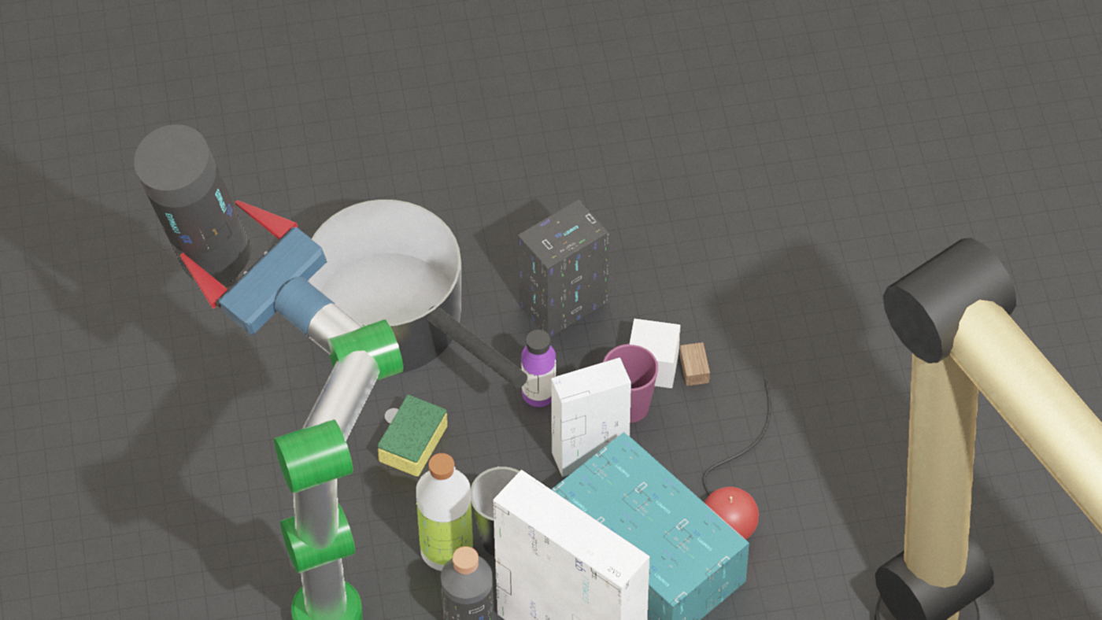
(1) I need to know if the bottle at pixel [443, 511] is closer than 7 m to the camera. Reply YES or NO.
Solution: YES.
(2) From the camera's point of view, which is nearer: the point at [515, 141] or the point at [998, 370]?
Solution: The point at [998, 370].
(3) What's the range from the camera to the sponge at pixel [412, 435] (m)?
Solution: 4.13 m.
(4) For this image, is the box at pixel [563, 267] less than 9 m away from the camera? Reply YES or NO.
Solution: YES.
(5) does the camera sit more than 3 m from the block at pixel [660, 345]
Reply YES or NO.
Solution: YES.
